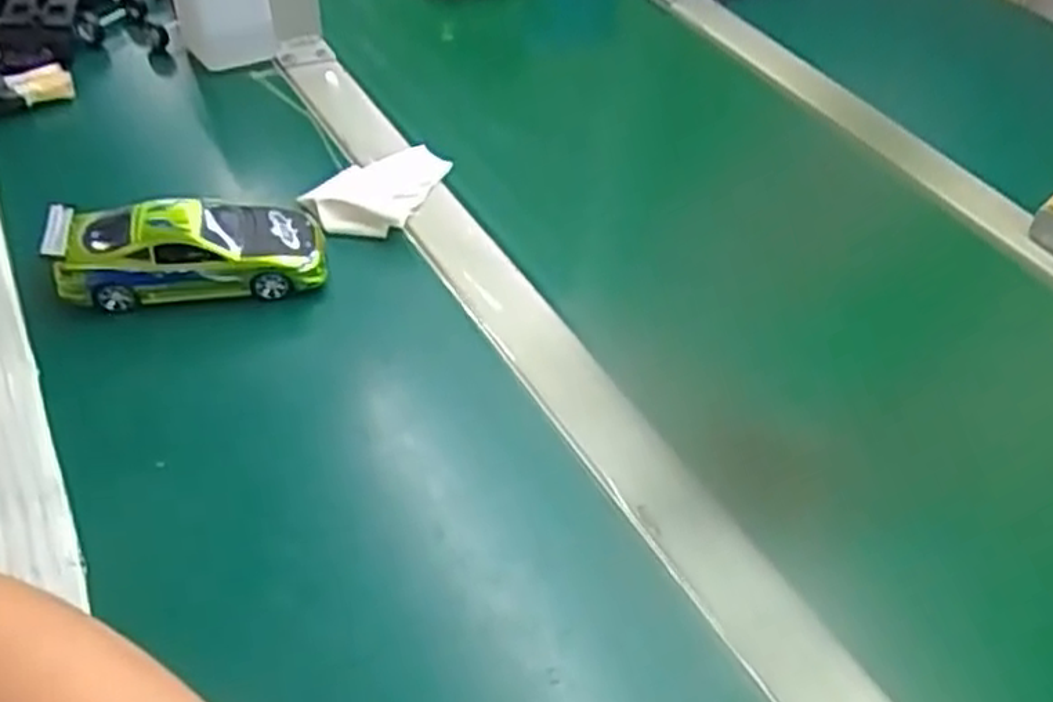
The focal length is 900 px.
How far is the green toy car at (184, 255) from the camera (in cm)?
48.0
